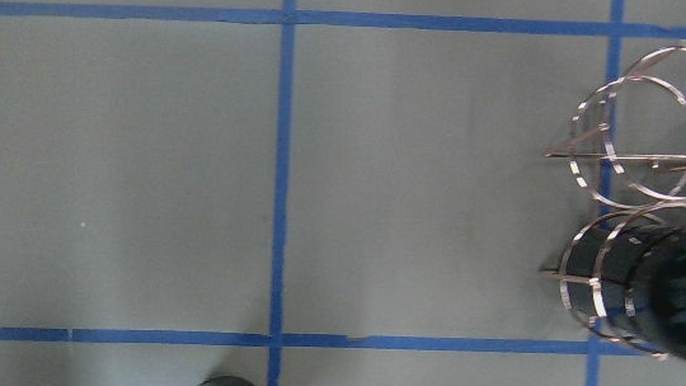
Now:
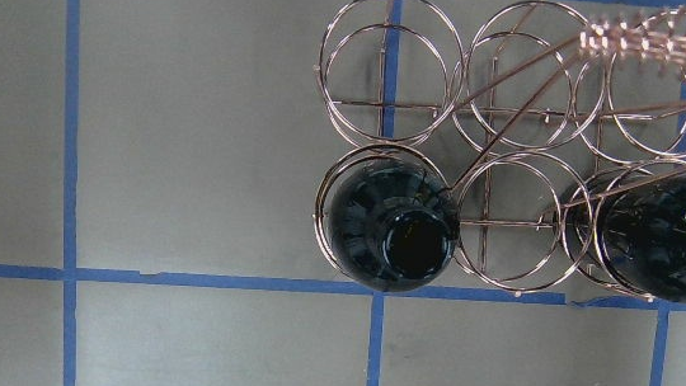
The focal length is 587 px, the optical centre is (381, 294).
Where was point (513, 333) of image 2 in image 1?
out of view
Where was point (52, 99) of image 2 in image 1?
[260, 160]
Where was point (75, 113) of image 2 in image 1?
[283, 174]
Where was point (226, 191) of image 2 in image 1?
[436, 250]
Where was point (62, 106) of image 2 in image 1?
[271, 166]
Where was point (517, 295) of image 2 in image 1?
out of view
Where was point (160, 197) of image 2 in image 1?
[369, 258]
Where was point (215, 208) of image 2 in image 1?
[424, 268]
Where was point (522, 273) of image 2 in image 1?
out of view
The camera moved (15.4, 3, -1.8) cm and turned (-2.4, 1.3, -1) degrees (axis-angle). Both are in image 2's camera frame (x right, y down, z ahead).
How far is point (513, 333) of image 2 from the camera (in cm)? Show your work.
Match in image 1: out of view, so can't triangulate
Depth ≈ 48.3 cm
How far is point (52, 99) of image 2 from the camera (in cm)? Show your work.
Match in image 1: (260, 160)
Lens distortion: small
Corrected for the turn = (260, 160) rotated by (2.4, -1.3, 1) degrees = (247, 131)
Shift in x = 247 − 52 = 195 px
Pixels from centre = 247 − 381 = -134 px
Depth = (focal length × move right − pixels from centre × move ahead) / shift = (587 × 15.4 − (-134) × (-1.8)) / 195 = (9039.8 − 241.2) / 195 = 8798.6 / 195 = 45.1 cm
